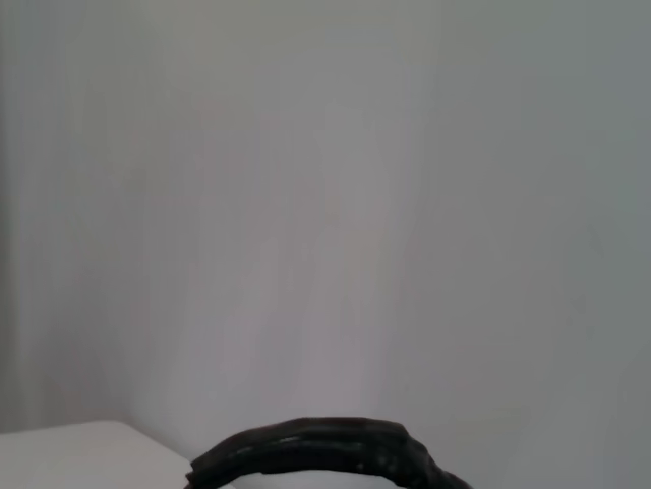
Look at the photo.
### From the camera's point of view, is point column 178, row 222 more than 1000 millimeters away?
Nope

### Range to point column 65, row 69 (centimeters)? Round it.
Its depth is about 100 centimeters.

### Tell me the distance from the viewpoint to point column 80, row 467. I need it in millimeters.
Around 673 millimeters.

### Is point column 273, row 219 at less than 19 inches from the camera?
Nope

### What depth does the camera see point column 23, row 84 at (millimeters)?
Approximately 1121 millimeters.

